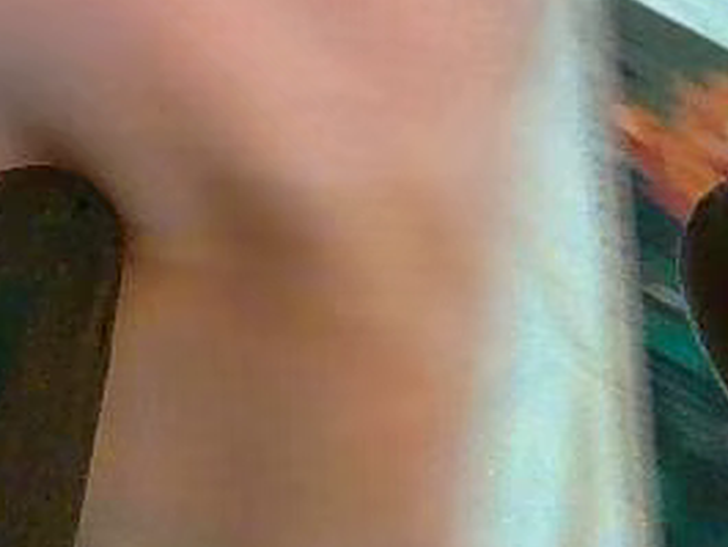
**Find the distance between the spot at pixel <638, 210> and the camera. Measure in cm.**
32.8cm.

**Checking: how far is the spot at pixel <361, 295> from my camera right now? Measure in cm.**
11.1cm.

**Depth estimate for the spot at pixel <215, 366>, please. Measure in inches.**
4.2in.

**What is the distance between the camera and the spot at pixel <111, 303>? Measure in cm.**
9.0cm.

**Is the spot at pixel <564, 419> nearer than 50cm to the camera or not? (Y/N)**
Y.

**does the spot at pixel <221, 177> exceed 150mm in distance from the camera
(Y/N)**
N.

